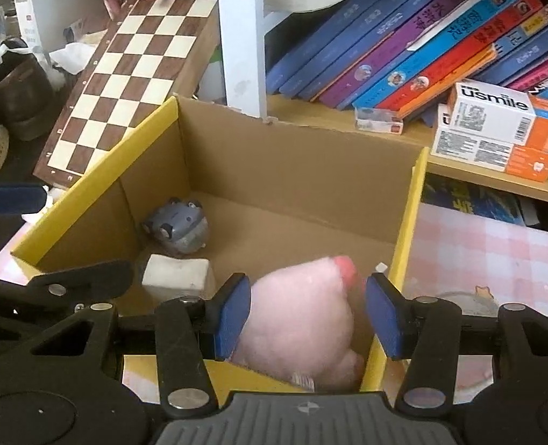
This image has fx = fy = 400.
Of the two, the pink plush near column 303, row 312 and the box near column 287, row 162, the farther is the box.
Looking through the camera, the surface at column 348, row 310 is about 9.1 in away.
In camera coordinates, the surface at column 547, row 131 has a depth of 13.3 in.
The surface at column 300, row 332 lies at roughly 8.4 in from the camera.
Depth-wise, of the surface at column 234, row 88 and the surface at column 446, row 347, the nearer is the surface at column 446, row 347.
Taking depth into account, the box near column 287, row 162 and the pink plush near column 303, row 312 are 6.9 in apart.
The surface at column 438, row 351 lies at roughly 2.8 in from the camera.
